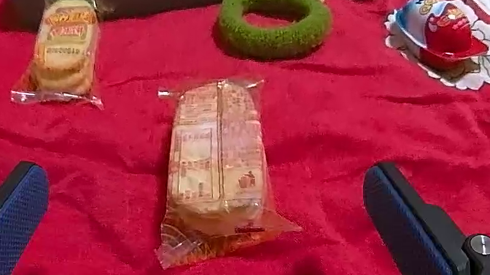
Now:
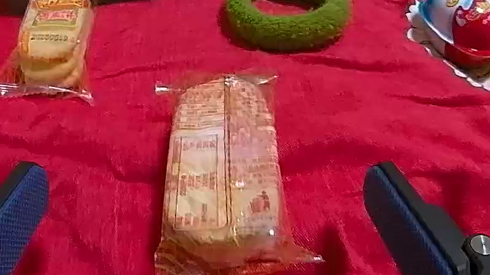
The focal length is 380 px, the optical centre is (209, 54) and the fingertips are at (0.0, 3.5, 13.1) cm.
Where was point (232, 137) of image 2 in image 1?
[223, 129]
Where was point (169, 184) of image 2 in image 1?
[172, 169]
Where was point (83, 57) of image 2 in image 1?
[92, 68]
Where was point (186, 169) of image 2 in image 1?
[185, 156]
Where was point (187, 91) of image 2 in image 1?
[185, 94]
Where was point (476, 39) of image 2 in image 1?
[448, 43]
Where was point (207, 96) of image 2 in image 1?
[203, 97]
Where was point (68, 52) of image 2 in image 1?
[80, 64]
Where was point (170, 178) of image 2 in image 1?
[172, 164]
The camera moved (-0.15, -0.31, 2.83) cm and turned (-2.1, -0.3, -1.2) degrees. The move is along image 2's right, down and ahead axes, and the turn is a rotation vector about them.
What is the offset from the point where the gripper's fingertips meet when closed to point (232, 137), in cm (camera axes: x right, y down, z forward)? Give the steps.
Match in image 1: (223, 129)
Lens distortion: small
Corrected for the turn = (223, 129) rotated by (2.1, 0.3, 1.2) degrees = (223, 115)
Disparity in y = 115 − 137 = -22 px
Pixels from centre = 115 − 54 = 61 px
Depth = (focal length × move down − pixels from centre × move ahead) / disparity = (380 × (-0.31) − 61 × 2.83) / (-22) = (-117.8 − 172.63) / (-22) = -290.43 / (-22) = 13.2 cm
Right of the camera = (x − centre x) × depth / focal length = (232 − 209) × 13.2 / 380 = 0.8 cm
Down from the camera = (y − centre y) × depth / focal length = (137 − 54) × 13.2 / 380 = 2.9 cm
Offset = (right, down, depth) − fingertips = (0.8, 2.9, 13.2) − (0.0, 3.5, 13.1) = (0.8, -0.6, 0.1) cm
Between the fingers? yes
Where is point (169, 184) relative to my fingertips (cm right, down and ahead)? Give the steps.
Match in image 1: (172, 169)
Lens distortion: small
Corrected for the turn = (172, 169) rotated by (2.1, 0.3, 1.2) degrees = (172, 153)
Disparity in y = 153 − 184 = -31 px
Pixels from centre = 153 − 54 = 99 px
Depth = (focal length × move down − pixels from centre × move ahead) / disparity = (380 × (-0.31) − 99 × 2.83) / (-31) = (-117.8 − 280.17) / (-31) = -397.97 / (-31) = 12.8 cm
Right of the camera ≈ -1.4 cm
Down from the camera ≈ 4.6 cm
Offset = (right, down, depth) − fingertips = (-1.4, 4.6, 12.8) − (0.0, 3.5, 13.1) = (-1.4, 1.1, -0.3) cm
Between the fingers? maybe
